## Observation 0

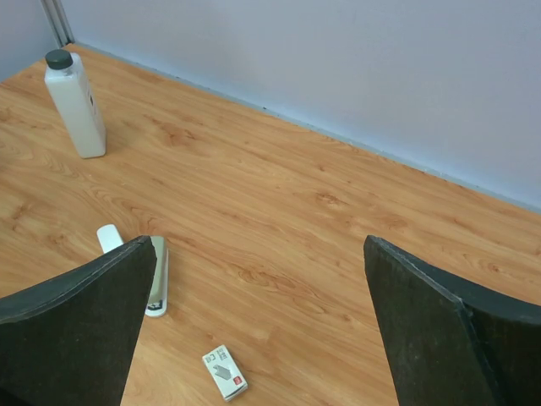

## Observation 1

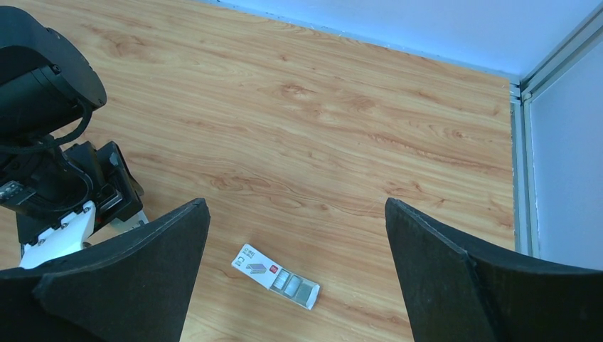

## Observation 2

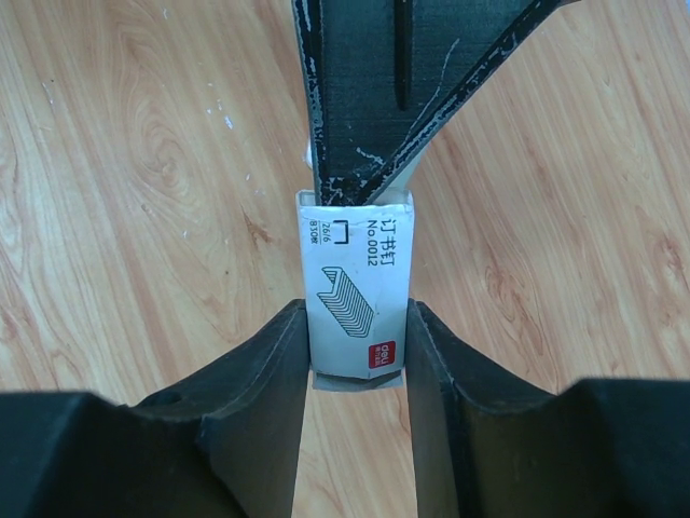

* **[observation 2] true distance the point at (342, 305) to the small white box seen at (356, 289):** 6 mm
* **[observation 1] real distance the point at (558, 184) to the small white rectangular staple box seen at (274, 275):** 429 mm
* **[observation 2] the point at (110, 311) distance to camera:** 269 mm
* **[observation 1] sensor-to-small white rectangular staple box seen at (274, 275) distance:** 357 mm
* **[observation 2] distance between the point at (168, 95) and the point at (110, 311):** 138 mm
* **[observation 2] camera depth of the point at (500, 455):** 50 mm
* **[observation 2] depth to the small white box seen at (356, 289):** 128 mm
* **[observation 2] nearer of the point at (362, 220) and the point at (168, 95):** the point at (362, 220)
